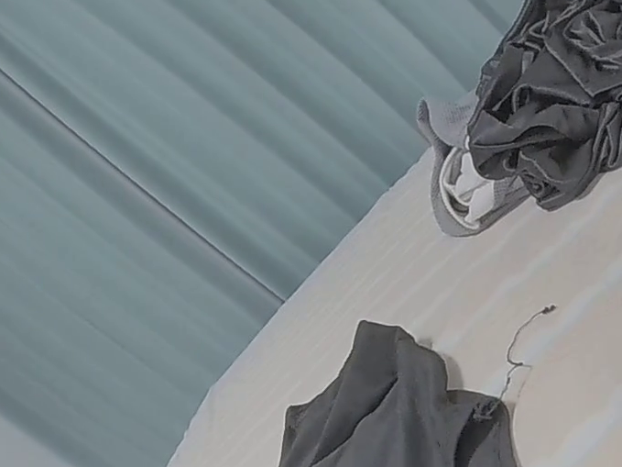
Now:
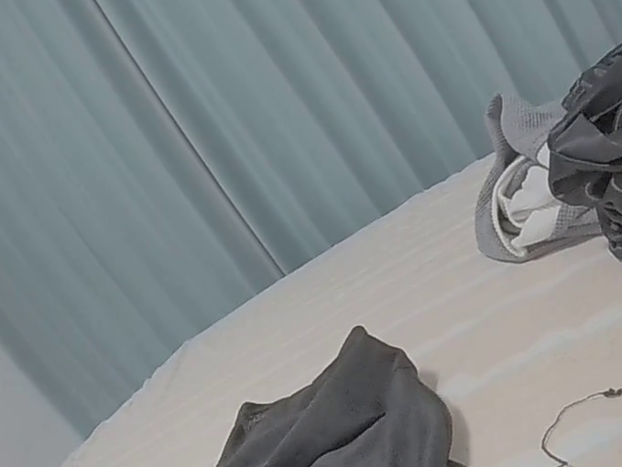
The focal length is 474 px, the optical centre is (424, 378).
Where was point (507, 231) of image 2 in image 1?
[459, 211]
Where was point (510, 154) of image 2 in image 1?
[445, 147]
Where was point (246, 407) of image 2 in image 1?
[291, 411]
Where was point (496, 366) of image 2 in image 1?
[470, 318]
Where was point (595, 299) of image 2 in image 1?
[532, 246]
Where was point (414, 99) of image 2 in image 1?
[357, 106]
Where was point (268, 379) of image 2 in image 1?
[302, 385]
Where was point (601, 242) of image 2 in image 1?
[531, 201]
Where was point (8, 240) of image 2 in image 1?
[18, 342]
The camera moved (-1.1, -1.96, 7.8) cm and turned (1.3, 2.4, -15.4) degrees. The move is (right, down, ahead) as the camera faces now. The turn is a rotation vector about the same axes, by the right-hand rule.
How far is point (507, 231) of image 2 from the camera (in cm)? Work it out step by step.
Match in image 1: (459, 211)
Lens distortion: small
Without the rotation = (459, 211) rotated by (-1.3, -2.4, 15.4) degrees = (480, 236)
Parallax in x = 480 - 507 = -27 px
Pixels from centre = 480 - 424 = 56 px
Depth = (focal length × move right - pixels from centre × move ahead) / parallax = (474 × (-1.1) - 56 × 7.8) / (-27) = (-521.4 - 436.8) / (-27) = -958.2 / (-27) = 35.5 cm
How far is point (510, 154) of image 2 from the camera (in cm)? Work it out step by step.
Match in image 1: (445, 147)
Lens distortion: too large to triangulate
Estimated depth ≈ 37.1 cm
